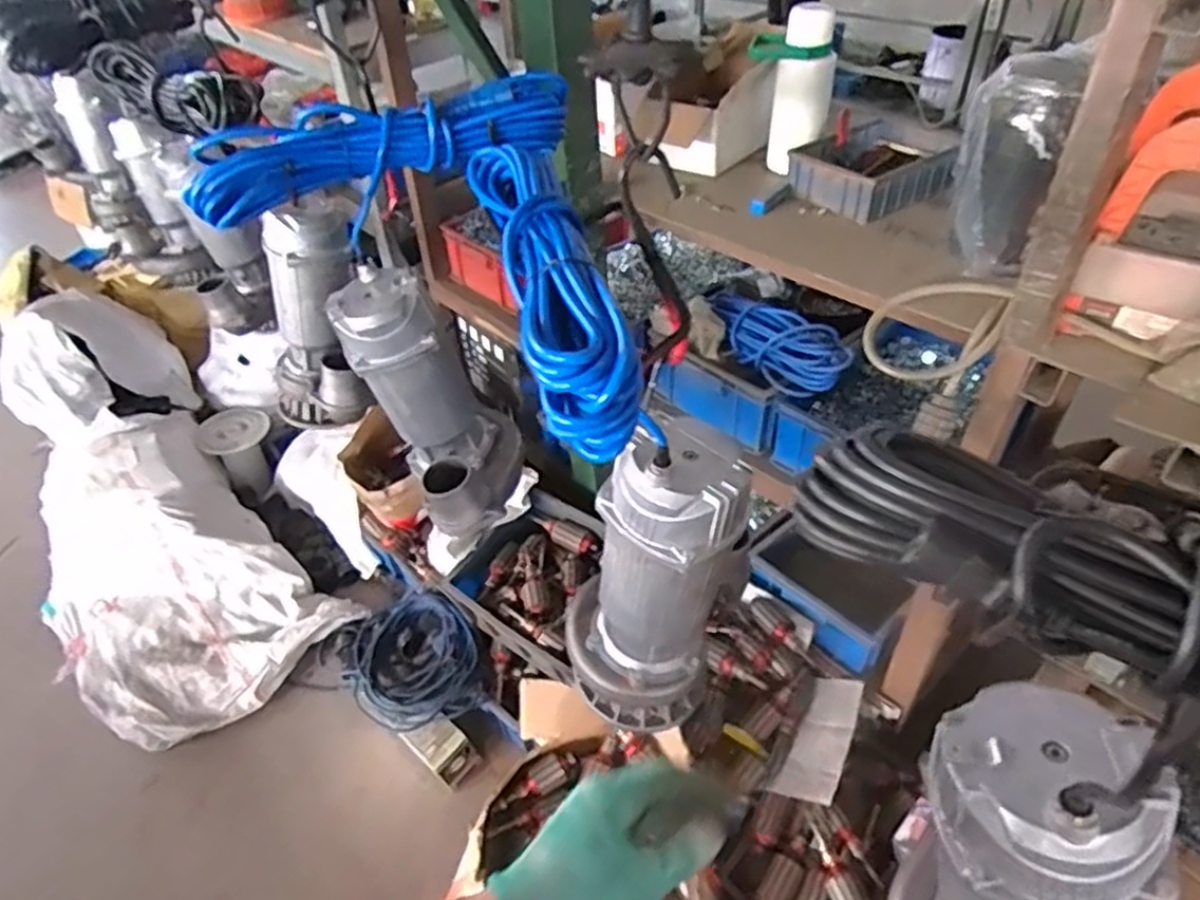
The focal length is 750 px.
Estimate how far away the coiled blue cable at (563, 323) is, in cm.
56.3
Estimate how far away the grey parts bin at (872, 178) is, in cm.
122.9
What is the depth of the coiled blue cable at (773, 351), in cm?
135.8
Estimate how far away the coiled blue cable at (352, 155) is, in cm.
73.2
